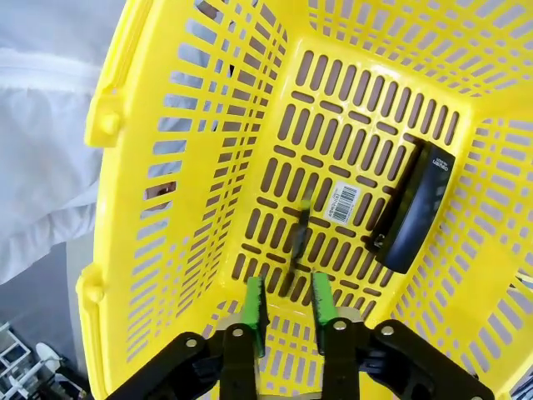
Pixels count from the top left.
Query: Give me a length estimate for the barcode label. [mm] A rough figure will do. Leave out the unit.
Result: 38
Query: Can you tell how far the barcode label is from the camera? [mm] A rough figure will do. Leave out the unit.
Result: 280
Query: Depth of the basket from the viewer? [mm] A rough figure will do. Leave out the unit.
Result: 264
